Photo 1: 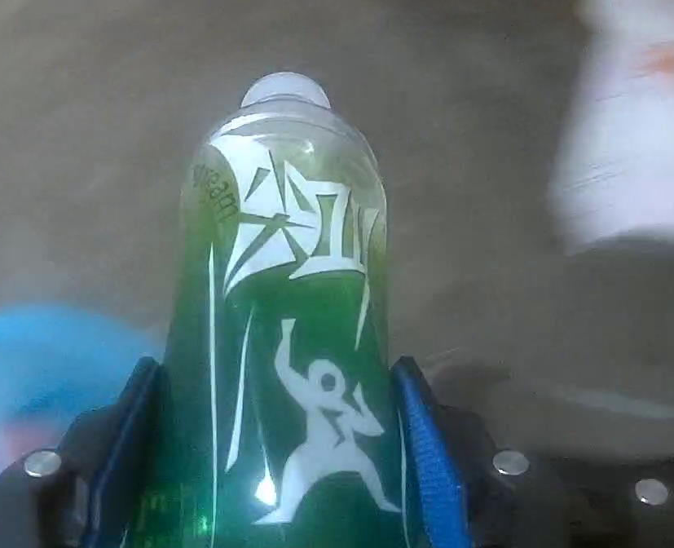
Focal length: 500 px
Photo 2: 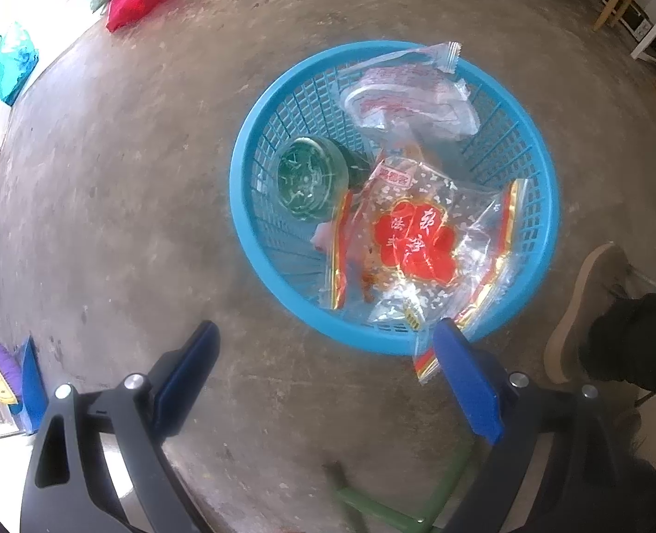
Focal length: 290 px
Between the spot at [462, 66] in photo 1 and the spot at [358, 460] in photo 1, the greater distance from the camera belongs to the spot at [462, 66] in photo 1.
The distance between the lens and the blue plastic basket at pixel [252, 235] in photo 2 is 186 millimeters.
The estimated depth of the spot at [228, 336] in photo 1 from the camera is 101 millimeters.
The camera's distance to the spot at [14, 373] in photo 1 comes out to 310 millimeters.
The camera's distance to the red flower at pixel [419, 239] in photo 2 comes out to 198 millimeters.
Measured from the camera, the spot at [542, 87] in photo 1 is 1083 millimeters away.
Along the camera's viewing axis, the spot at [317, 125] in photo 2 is 265 millimeters out.
